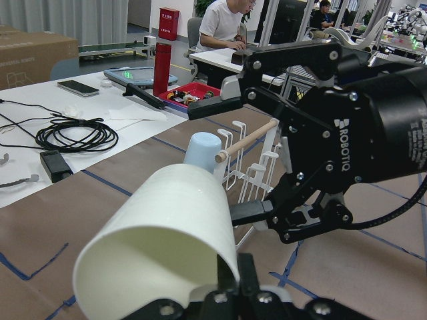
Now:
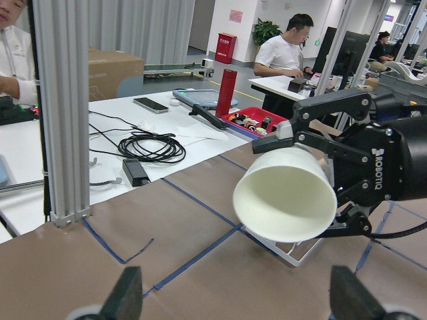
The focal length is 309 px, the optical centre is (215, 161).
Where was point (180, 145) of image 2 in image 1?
[111, 129]
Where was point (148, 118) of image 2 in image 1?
[74, 103]
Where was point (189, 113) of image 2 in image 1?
[123, 94]
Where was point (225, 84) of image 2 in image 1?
[160, 59]
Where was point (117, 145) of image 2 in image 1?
[35, 136]
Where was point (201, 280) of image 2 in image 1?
hidden
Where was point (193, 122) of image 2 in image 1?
[127, 103]
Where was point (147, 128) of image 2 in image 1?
[73, 114]
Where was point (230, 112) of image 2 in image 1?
[169, 89]
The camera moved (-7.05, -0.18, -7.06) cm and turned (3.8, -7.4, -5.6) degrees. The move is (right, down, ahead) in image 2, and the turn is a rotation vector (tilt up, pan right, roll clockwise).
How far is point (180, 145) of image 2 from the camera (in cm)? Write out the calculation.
Match in image 1: (111, 129)
Lens distortion: small
Without the rotation = (111, 129) rotated by (-3.8, 7.4, 5.6) degrees = (157, 143)
Shift in x = 157 - 180 = -23 px
Pixels from centre = 157 - 215 = -58 px
Depth = (focal length * move right - pixels from centre * move ahead) / shift = (309 * (-7.05) - (-58) * (-7.06)) / (-23) = (-2178.45 - 409.48) / (-23) = -2587.93 / (-23) = 112.5 cm
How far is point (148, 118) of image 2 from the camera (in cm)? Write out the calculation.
Match in image 1: (74, 103)
Lens distortion: small
Without the rotation = (74, 103) rotated by (-3.8, 7.4, 5.6) degrees = (126, 115)
Shift in x = 126 - 148 = -22 px
Pixels from centre = 126 - 215 = -89 px
Depth = (focal length * move right - pixels from centre * move ahead) / shift = (309 * (-7.05) - (-89) * (-7.06)) / (-22) = (-2178.45 - 628.34) / (-22) = -2806.79 / (-22) = 127.6 cm
